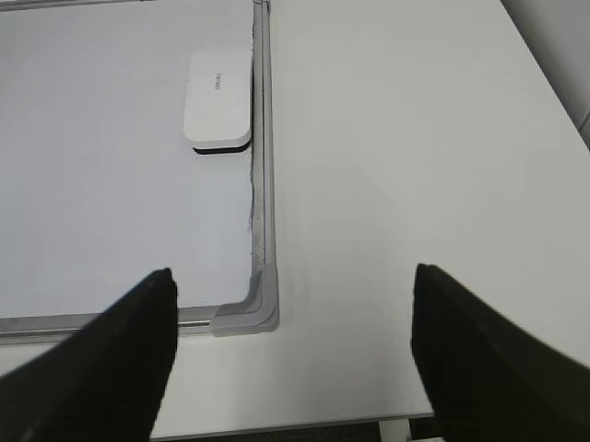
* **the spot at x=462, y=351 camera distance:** 0.091 m
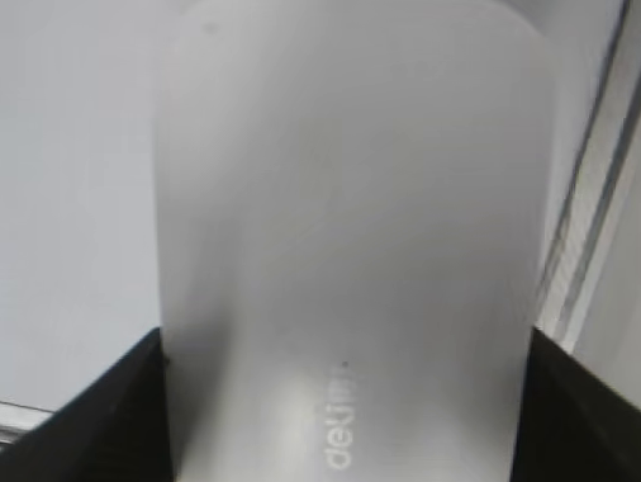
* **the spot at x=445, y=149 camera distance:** 0.101 m
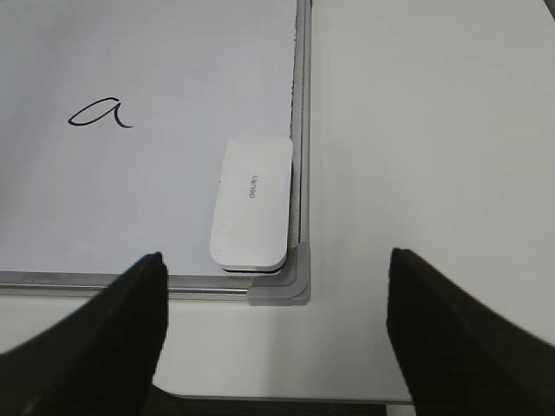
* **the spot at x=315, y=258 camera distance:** 0.353 m
